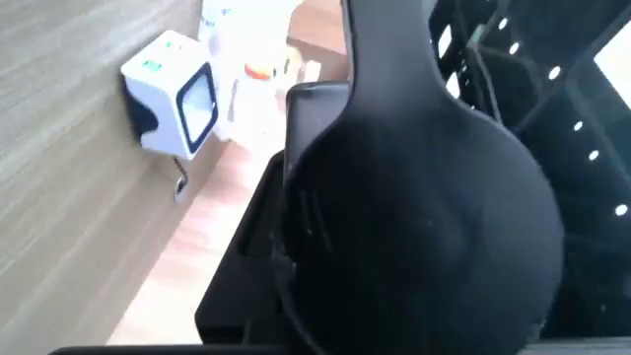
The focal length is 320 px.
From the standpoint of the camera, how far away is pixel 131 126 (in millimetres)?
382

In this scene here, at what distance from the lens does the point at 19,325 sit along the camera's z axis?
1.036 ft

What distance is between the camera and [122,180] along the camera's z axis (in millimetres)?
407

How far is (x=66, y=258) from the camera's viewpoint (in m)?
0.349

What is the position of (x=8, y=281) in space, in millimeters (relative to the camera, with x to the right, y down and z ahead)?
(-273, 92, 282)

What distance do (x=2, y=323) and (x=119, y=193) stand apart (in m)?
0.168

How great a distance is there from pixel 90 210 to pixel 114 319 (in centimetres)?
22.1

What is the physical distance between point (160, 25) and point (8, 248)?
0.269m

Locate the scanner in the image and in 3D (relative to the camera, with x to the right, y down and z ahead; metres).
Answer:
[174, 94], at (-0.148, -0.087, 0.335)

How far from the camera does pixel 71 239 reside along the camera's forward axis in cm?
34.6

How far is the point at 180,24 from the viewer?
413 mm

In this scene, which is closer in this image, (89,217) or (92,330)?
(89,217)

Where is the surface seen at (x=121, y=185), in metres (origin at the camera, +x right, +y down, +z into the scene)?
(-0.247, 0.011, 0.408)

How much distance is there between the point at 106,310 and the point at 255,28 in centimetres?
47.9

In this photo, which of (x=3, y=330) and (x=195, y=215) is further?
(x=195, y=215)

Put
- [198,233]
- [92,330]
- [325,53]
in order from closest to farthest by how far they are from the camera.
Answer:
[92,330] < [198,233] < [325,53]

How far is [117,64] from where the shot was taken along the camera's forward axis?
322mm

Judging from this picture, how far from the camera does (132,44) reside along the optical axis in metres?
0.334
